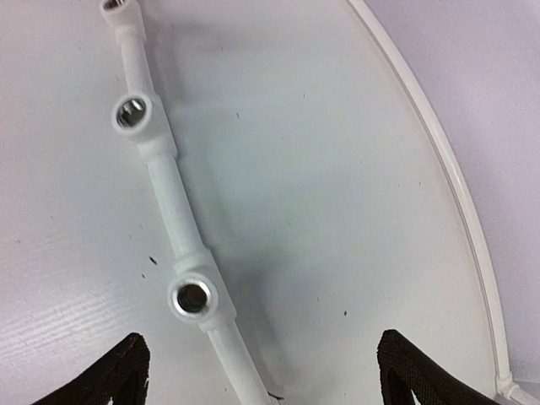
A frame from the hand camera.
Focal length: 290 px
Question: Give me the fingertip distance to the socket @ (191, 296).
1) 0.224 metres 2) 0.078 metres 3) 0.111 metres 4) 0.158 metres
Answer: 3

